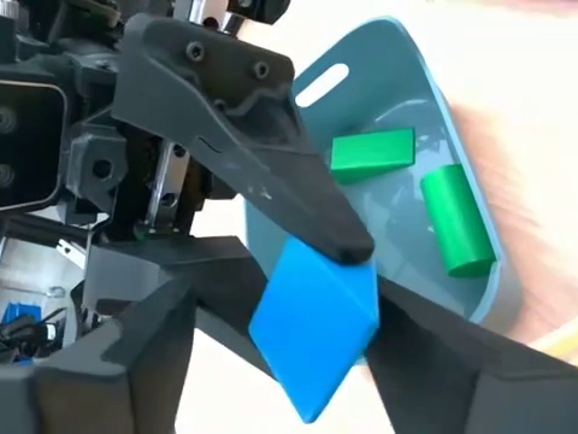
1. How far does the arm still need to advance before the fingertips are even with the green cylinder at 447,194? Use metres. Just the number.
0.118
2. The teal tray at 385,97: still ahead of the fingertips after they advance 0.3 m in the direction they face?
no
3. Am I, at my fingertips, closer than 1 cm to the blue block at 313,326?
no
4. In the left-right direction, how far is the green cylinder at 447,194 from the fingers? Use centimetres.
right 11.1
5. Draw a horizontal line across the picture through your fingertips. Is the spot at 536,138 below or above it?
above
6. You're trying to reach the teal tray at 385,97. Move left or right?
right
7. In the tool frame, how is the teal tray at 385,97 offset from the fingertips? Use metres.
right 0.100, up 0.040 and forward 0.202
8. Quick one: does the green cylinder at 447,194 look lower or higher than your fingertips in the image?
higher
